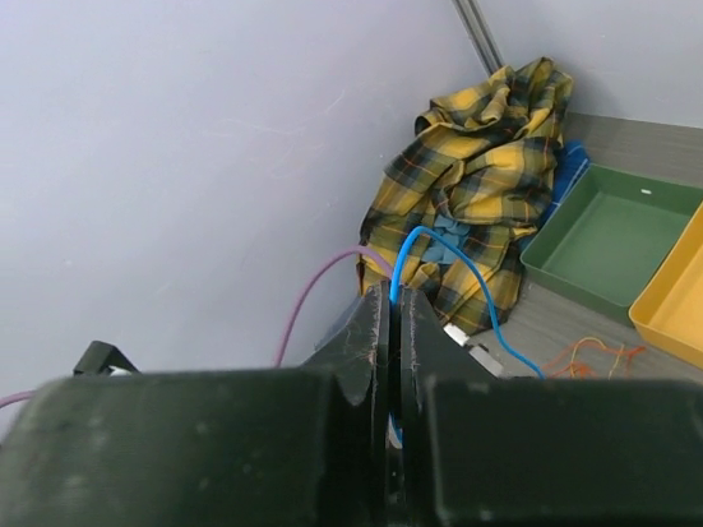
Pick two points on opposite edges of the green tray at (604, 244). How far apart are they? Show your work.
Real size ≈ 20.9 cm
Edge pixels: (571, 299), (641, 176)
Apparent size = √((641 - 571)² + (299 - 176)²) = 142 px
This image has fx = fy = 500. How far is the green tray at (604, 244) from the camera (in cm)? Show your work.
Distance from the camera = focal length × real size / apparent size = 500 × 20.9 / 142 = 73.6 cm
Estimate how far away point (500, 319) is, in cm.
74.7
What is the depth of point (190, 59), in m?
0.676
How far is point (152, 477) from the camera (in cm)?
3.0
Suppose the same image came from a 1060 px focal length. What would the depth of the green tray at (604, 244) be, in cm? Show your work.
Distance from the camera = focal length × real size / apparent size = 1060 × 20.9 / 142 = 156.0 cm
